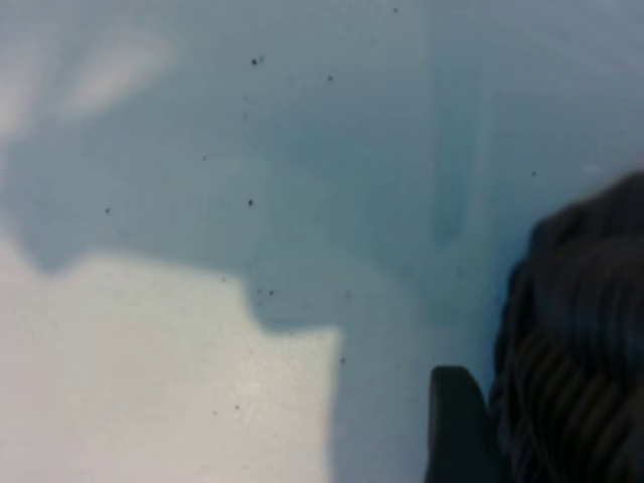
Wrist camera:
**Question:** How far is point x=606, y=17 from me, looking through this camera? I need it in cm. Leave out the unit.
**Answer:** 11.8

